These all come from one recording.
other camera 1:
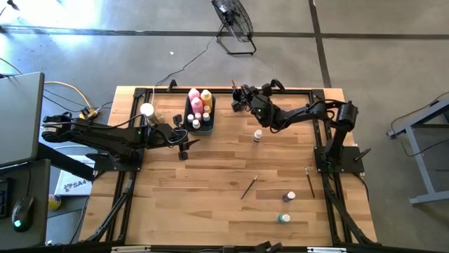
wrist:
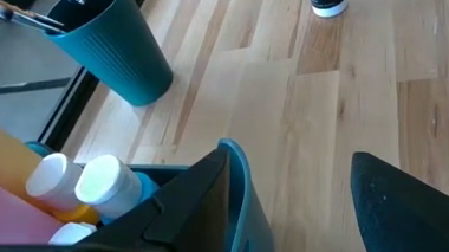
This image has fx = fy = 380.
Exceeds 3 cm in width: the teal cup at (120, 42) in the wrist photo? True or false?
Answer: true
